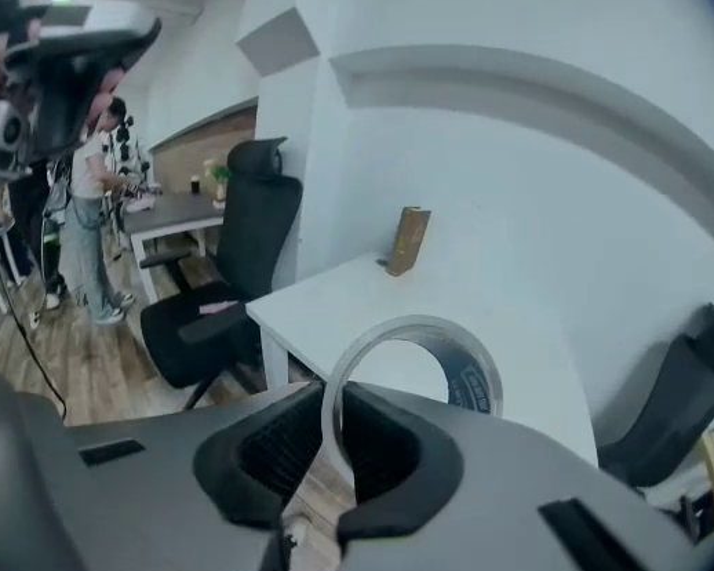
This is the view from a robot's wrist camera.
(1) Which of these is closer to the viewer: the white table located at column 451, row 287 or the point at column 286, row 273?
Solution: the white table located at column 451, row 287
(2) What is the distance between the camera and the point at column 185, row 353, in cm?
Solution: 57.1 centimetres
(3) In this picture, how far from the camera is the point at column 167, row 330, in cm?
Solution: 62.8 centimetres
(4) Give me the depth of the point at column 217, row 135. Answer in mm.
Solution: 1300 millimetres
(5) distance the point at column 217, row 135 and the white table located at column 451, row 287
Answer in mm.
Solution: 2065 millimetres
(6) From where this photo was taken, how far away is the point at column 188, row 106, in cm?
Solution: 122.5 centimetres
